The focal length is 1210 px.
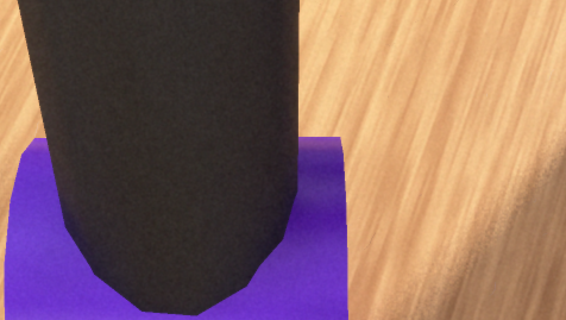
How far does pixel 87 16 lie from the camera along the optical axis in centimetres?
29.5

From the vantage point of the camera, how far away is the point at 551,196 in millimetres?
622

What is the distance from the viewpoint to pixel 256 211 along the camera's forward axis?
1.185 feet

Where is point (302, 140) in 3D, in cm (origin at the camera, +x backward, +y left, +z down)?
(-42.3, -0.7, -0.7)

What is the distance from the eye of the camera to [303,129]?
0.637 m

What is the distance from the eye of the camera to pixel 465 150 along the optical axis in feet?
2.074

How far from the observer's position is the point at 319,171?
0.400m

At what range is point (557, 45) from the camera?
2.155 feet

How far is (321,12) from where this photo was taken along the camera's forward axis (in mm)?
665

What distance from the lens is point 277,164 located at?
0.357 m

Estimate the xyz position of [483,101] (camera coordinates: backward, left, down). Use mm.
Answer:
(-643, -106, -31)

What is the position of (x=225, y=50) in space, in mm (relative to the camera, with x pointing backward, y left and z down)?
(-307, 15, -28)
